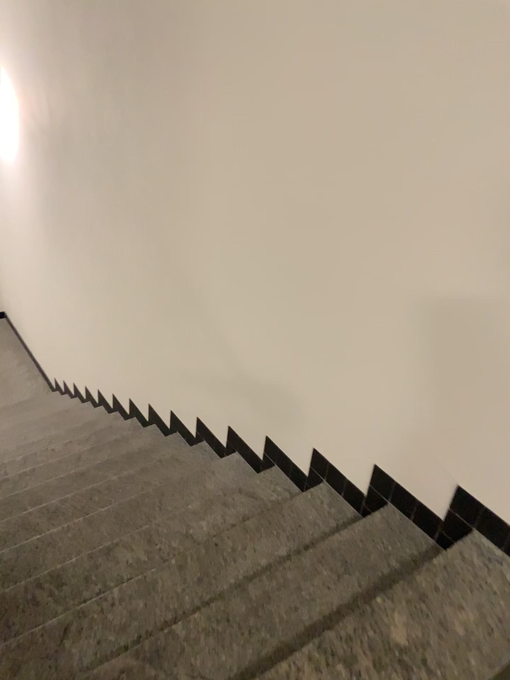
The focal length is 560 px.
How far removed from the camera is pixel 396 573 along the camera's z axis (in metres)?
1.61

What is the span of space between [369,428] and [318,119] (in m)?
1.08

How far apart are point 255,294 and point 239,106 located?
762 millimetres

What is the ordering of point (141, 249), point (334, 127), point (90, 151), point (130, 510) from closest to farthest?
point (334, 127) → point (130, 510) → point (141, 249) → point (90, 151)

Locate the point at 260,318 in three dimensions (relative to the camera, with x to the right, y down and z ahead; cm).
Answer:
(3, -6, 244)

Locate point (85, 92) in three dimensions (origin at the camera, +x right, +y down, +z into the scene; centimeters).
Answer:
(-102, -144, 339)

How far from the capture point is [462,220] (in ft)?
5.01

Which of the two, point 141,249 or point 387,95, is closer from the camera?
point 387,95

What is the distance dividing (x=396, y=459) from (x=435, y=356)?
0.44m

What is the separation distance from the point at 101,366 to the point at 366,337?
2.82 meters

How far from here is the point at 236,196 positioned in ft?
7.79

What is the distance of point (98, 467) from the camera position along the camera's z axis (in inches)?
120

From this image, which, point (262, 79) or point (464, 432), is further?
point (262, 79)

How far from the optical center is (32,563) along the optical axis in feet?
7.13

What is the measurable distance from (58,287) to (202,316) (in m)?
2.34

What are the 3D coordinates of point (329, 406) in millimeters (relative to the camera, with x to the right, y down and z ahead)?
(293, 287, 2189)

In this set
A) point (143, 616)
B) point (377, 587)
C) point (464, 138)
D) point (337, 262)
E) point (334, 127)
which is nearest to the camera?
point (464, 138)

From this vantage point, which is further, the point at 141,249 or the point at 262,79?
the point at 141,249

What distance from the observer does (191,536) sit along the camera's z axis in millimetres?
2104

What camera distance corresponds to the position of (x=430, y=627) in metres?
1.43

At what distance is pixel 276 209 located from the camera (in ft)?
7.15

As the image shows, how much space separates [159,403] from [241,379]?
104 centimetres

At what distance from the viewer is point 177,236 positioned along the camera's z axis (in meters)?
2.86
